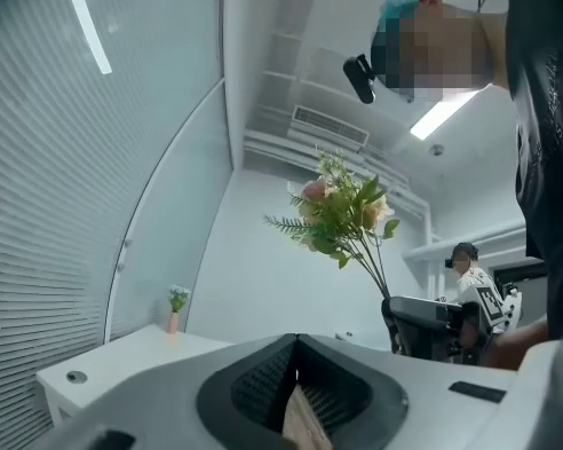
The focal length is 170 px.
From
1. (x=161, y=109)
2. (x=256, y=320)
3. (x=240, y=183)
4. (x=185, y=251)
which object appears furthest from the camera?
(x=240, y=183)

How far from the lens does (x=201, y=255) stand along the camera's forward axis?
169.7cm

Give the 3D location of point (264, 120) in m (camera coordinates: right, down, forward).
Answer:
(-0.236, -1.432, 2.237)

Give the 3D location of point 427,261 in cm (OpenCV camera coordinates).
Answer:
(228.8, 51.2, 214.6)

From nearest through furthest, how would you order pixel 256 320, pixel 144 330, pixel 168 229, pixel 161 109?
pixel 161 109 < pixel 144 330 < pixel 168 229 < pixel 256 320

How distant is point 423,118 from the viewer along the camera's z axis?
1235 millimetres

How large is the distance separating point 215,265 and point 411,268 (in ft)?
9.609

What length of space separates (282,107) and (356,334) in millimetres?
3125

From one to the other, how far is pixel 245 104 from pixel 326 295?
7.600ft

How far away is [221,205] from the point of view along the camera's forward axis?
204.1 cm

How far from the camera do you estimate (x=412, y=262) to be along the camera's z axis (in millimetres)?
2394

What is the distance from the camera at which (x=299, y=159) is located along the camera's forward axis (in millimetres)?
2144

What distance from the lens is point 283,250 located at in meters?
2.023

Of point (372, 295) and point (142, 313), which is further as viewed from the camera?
point (372, 295)

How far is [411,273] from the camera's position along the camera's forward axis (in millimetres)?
2321

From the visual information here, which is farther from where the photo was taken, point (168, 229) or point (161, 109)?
point (168, 229)

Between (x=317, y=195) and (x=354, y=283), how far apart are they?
220.5 centimetres

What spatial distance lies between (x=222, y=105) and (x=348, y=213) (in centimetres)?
144.5

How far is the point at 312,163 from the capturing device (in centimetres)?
215.4

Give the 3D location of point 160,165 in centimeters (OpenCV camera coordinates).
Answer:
(-57.4, -29.7, 73.6)

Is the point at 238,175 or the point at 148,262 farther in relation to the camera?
the point at 238,175

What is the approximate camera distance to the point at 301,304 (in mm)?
1845

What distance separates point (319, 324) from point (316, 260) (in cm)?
79.0
